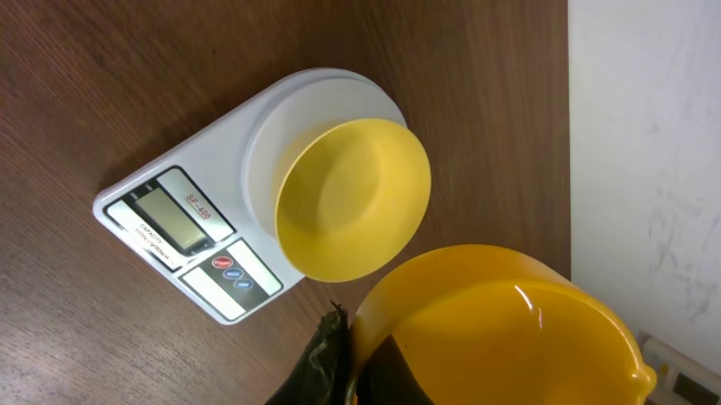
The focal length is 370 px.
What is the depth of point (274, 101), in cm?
24.8
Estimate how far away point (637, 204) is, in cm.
48.4
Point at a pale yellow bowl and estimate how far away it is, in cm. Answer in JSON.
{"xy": [352, 199], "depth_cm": 29.5}
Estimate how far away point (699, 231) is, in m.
0.437
